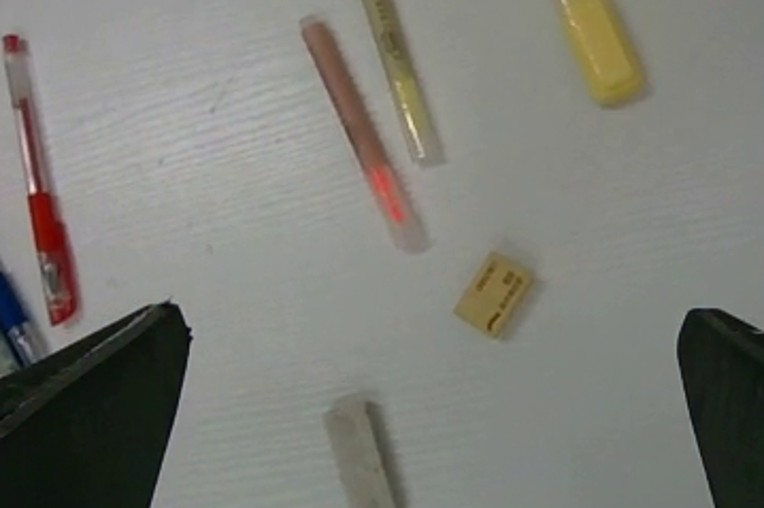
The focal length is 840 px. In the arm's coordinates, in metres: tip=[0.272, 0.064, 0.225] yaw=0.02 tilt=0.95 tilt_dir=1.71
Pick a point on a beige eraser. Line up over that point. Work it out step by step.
Beige eraser: at (492, 294)
Spot straight below the gripper: (515, 298)
Offset right in the image ≈ -0.010 m
Offset up in the image ≈ 0.001 m
Image right, in the arm's axes = (cos(yaw), sin(yaw)) = (cos(0.02), sin(0.02)) = (1.000, 0.020)
Image up, in the arm's axes = (-sin(yaw), cos(yaw)) = (-0.020, 1.000)
Move = offset right × image right + offset up × image up = -0.010 × (1.000, 0.020) + 0.001 × (-0.020, 1.000) = (-0.010, 0.001) m
Target = tip + move = (0.272, 0.064) + (-0.010, 0.001) = (0.262, 0.065) m
Length of the move = √((-0.010)² + 0.001²) = 0.010 m
Lined up before the move (within 0.02 m)? 0.010 < 0.02, so yes
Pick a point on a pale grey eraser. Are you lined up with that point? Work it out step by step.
Pale grey eraser: at (362, 462)
Spot straight below the gripper: (515, 298)
Offset right in the image ≈ -0.067 m
Offset up in the image ≈ -0.072 m
Image right, in the arm's axes = (cos(yaw), sin(yaw)) = (cos(0.02), sin(0.02)) = (1.000, 0.020)
Image up, in the arm's axes = (-sin(yaw), cos(yaw)) = (-0.020, 1.000)
Move = offset right × image right + offset up × image up = -0.067 × (1.000, 0.020) + (-0.072) × (-0.020, 1.000) = (-0.066, -0.073) m
Target = tip + move = (0.272, 0.064) + (-0.066, -0.073) = (0.206, -0.009) m
Length of the move = √((-0.066)² + (-0.073)²) = 0.098 m
Lined up (within 0.02 m)? 0.098 ≥ 0.02, so no
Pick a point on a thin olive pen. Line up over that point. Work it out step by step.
Thin olive pen: at (390, 43)
Spot straight below the gripper: (515, 298)
Offset right in the image ≈ -0.056 m
Offset up in the image ≈ 0.115 m
Image right, in the arm's axes = (cos(yaw), sin(yaw)) = (cos(0.02), sin(0.02)) = (1.000, 0.020)
Image up, in the arm's axes = (-sin(yaw), cos(yaw)) = (-0.020, 1.000)
Move = offset right × image right + offset up × image up = -0.056 × (1.000, 0.020) + 0.115 × (-0.020, 1.000) = (-0.058, 0.114) m
Target = tip + move = (0.272, 0.064) + (-0.058, 0.114) = (0.214, 0.178) m
Length of the move = √((-0.058)² + 0.114²) = 0.128 m
Lined up before the move (within 0.02 m)? 0.128 ≥ 0.02, so no
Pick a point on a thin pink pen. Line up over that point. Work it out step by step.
Thin pink pen: at (362, 128)
Spot straight below the gripper: (515, 298)
Offset right in the image ≈ -0.069 m
Offset up in the image ≈ 0.076 m
Image right, in the arm's axes = (cos(yaw), sin(yaw)) = (cos(0.02), sin(0.02)) = (1.000, 0.020)
Image up, in the arm's axes = (-sin(yaw), cos(yaw)) = (-0.020, 1.000)
Move = offset right × image right + offset up × image up = -0.069 × (1.000, 0.020) + 0.076 × (-0.020, 1.000) = (-0.071, 0.075) m
Target = tip + move = (0.272, 0.064) + (-0.071, 0.075) = (0.201, 0.139) m
Length of the move = √((-0.071)² + 0.075²) = 0.103 m
Lined up before the move (within 0.02 m)? 0.103 ≥ 0.02, so no
